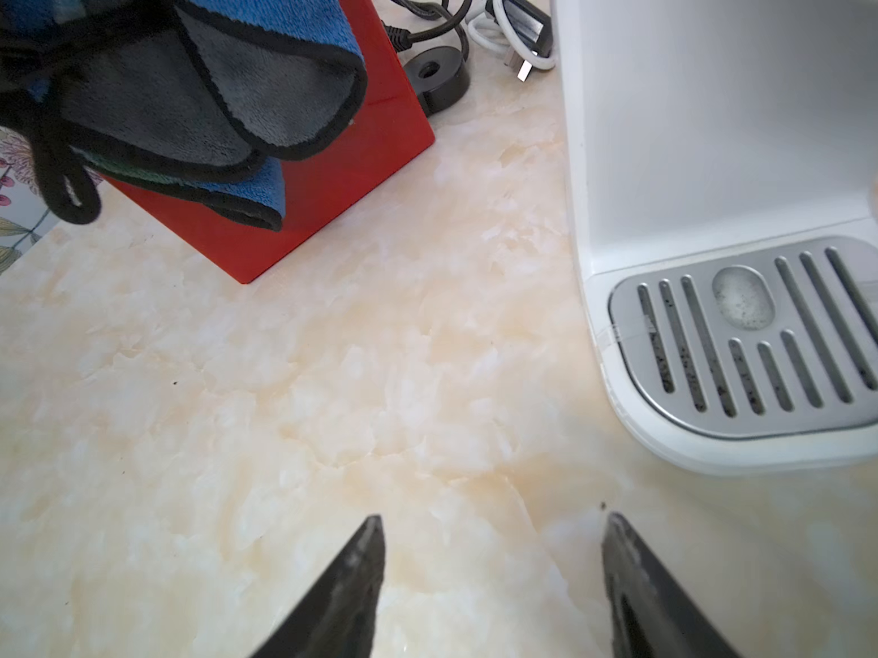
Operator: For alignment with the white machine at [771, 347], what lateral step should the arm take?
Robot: right 10.4 centimetres
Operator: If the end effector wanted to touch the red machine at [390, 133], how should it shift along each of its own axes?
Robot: left 7.5 centimetres, then up 8.1 centimetres, then forward 23.2 centimetres
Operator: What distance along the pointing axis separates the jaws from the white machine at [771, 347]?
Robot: about 6.3 centimetres
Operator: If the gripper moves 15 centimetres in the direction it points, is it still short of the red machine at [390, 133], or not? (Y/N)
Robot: Y
